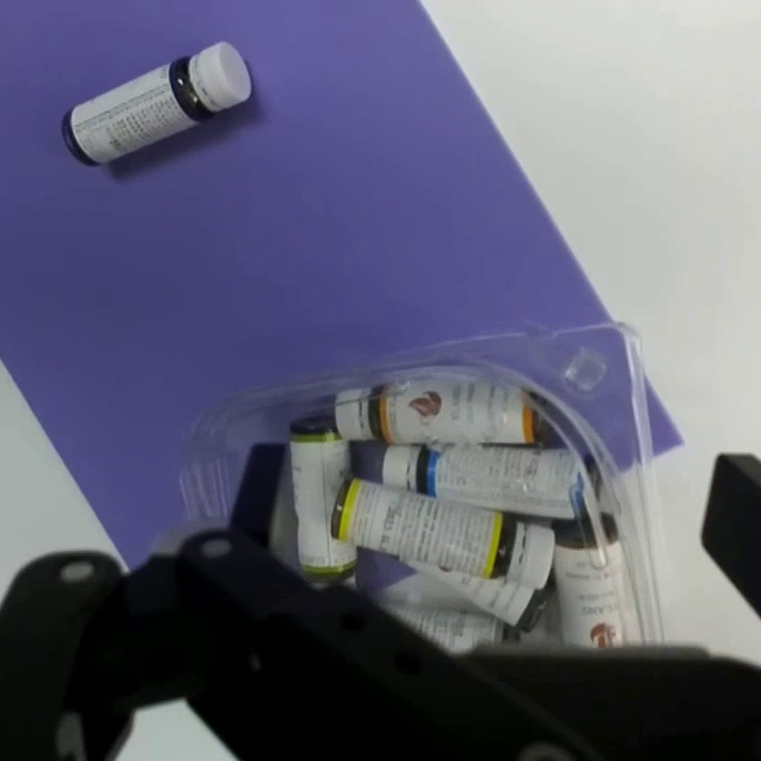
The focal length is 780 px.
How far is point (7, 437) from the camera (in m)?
0.405
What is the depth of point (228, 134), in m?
0.317
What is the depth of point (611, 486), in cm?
27.8
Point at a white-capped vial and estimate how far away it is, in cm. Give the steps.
Pixel: (175, 97)
Edges: (65, 143), (246, 66)
Apparent size = √((246 − 65)² + (143 − 66)²) = 197 px
Real size ≈ 8.2 cm
Depth = focal length × real size ÷ apparent size = 780 × 8.2 ÷ 197 = 32.5 cm
